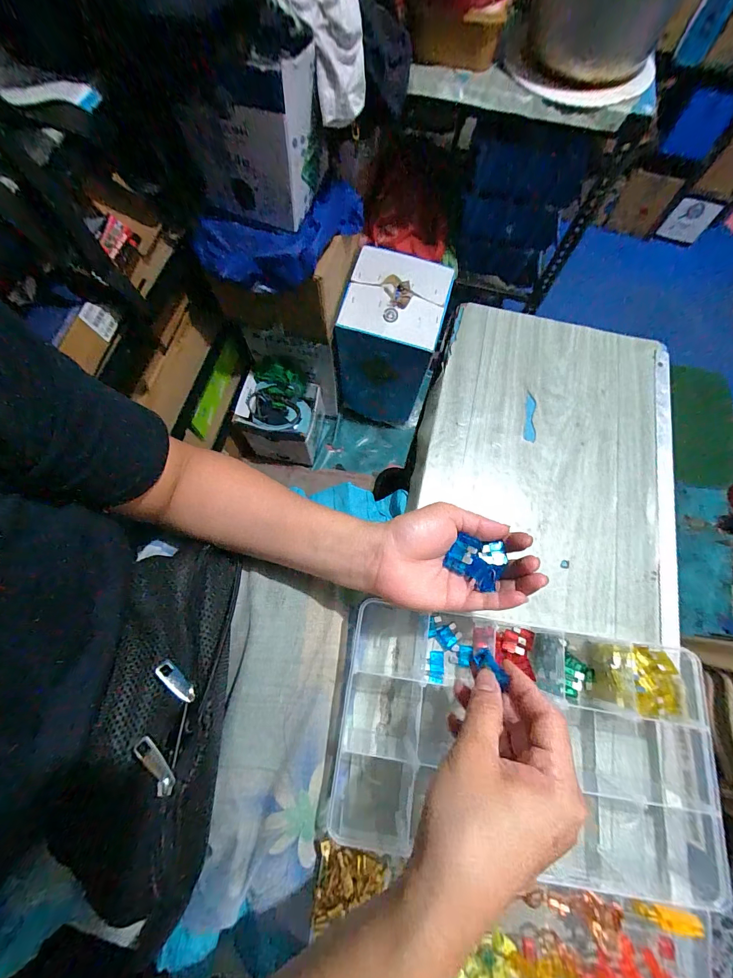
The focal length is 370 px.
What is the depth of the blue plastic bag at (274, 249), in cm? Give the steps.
Edge pixels: (196, 256), (363, 209)
Real span ~ 33.8 cm
Apparent span = sqrt((363 - 196)**2 + (256 - 209)**2) = 173 px
Depth = focal length * real span / apparent span = 370 * 33.8 / 173 = 72.3 cm
